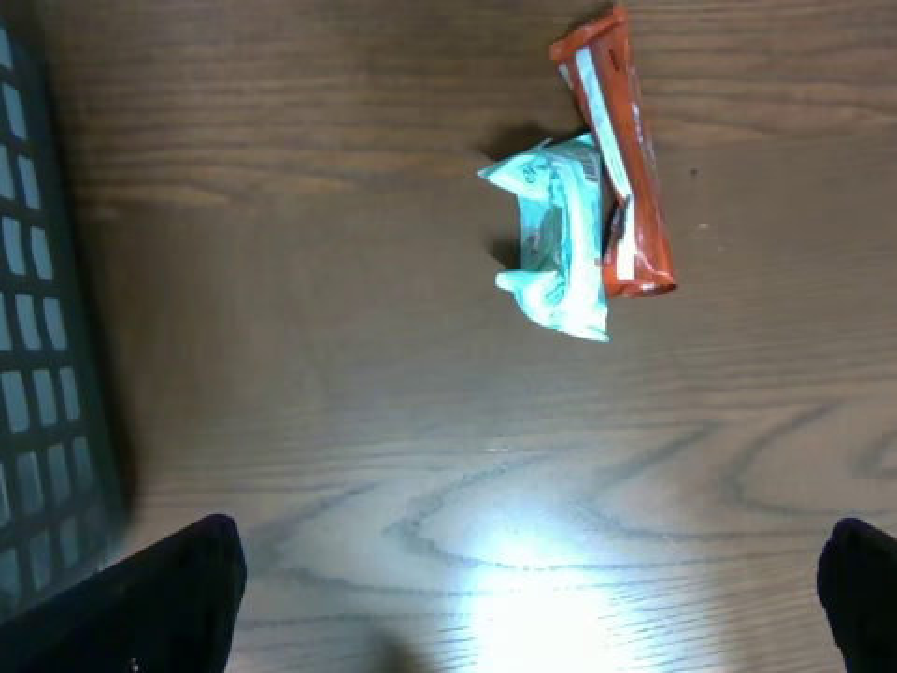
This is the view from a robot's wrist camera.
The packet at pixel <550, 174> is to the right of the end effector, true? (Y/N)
Y
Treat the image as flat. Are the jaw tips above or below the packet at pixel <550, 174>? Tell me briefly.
The jaw tips appear below the packet at pixel <550, 174> in the image.
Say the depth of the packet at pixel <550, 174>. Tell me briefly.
Roughly 33.6 centimetres from the viewpoint.
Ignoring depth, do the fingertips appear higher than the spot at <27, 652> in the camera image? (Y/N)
Y.
